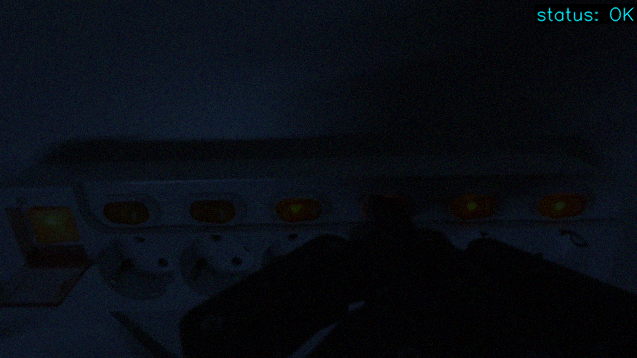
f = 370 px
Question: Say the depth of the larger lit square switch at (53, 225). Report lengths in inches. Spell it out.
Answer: Seven inches

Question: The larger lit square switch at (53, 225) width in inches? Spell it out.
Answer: One inch

